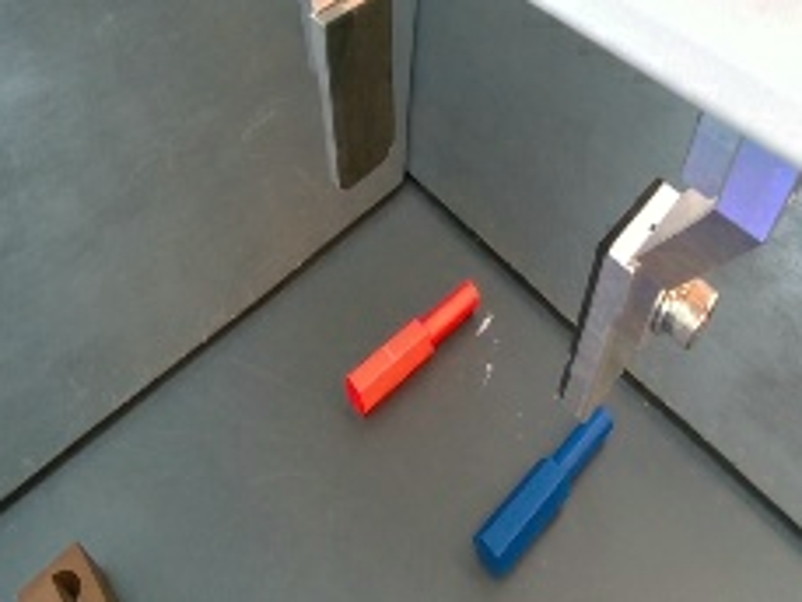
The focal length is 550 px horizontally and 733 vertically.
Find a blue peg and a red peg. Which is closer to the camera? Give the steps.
Blue peg: at (541, 491), depth ≈ 29.4 cm
Red peg: at (418, 351), depth ≈ 34.3 cm
Comparison: 29.4 < 34.3
Closer to the camera: blue peg
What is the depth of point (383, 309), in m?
0.381
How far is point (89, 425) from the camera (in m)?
0.325
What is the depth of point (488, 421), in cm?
33.8
